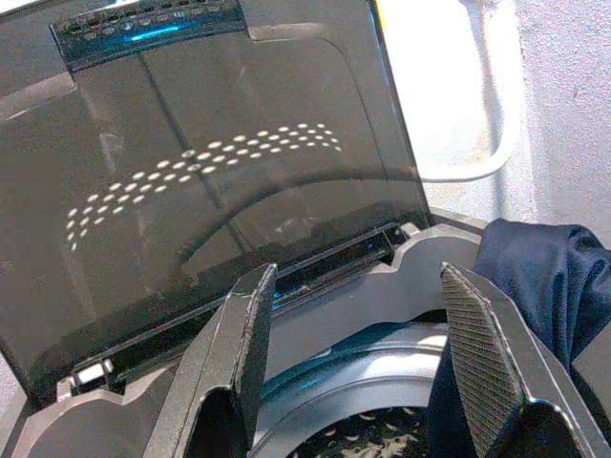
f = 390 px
(1) What distance is the spot at pixel [330, 359] from the camera at?
Solution: around 50.6 cm
(2) What's the range from the camera to the spot at pixel [67, 242]?
Solution: around 33.4 cm
(3) does the camera sit more than 88 cm from the spot at pixel [284, 241]
Solution: nope
(4) Checking: how far is the spot at pixel [77, 212] from my camera right now?
Solution: around 33.2 cm
